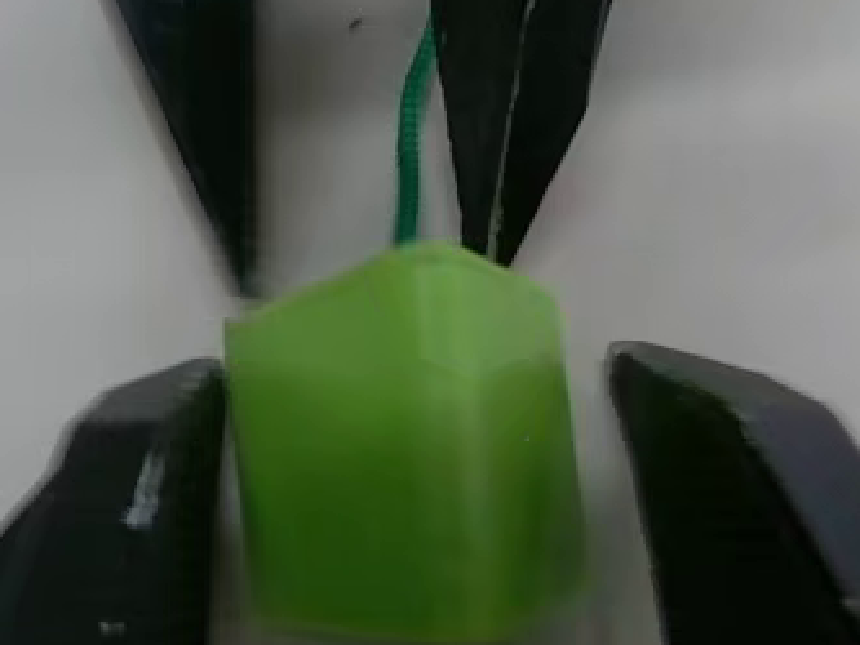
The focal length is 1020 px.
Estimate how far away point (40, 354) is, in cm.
10.0
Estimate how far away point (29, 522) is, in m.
0.066
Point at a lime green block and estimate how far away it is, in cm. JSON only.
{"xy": [401, 396], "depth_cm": 8.0}
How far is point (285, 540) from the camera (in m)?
0.085
